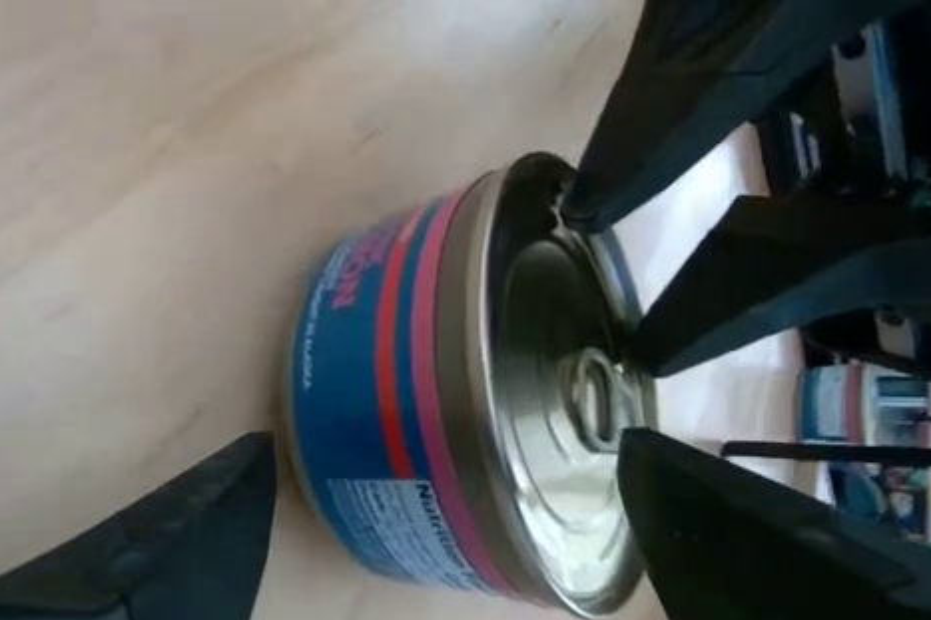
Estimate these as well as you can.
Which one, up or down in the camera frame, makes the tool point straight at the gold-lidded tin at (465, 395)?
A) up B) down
A) up
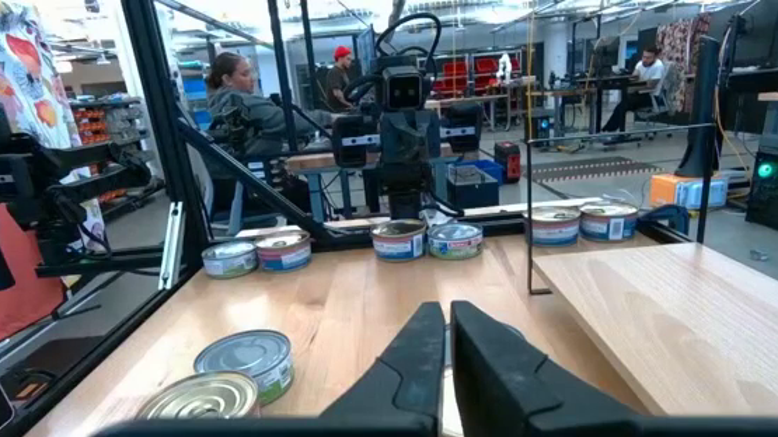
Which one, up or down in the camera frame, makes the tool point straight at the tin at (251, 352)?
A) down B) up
A) down
